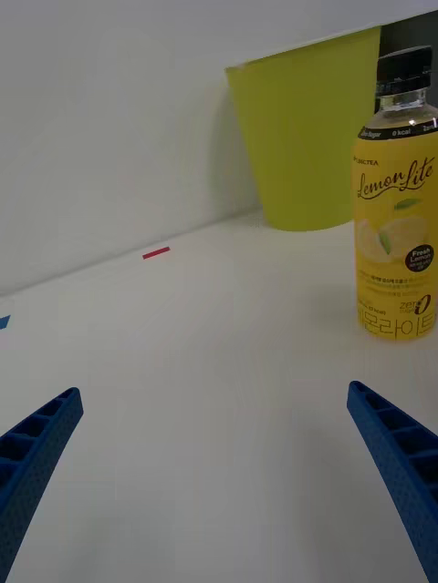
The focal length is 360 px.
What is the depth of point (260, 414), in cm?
26.5
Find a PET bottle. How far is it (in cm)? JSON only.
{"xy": [395, 237], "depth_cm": 25.0}
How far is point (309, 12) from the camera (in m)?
0.540
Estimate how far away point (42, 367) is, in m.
0.390
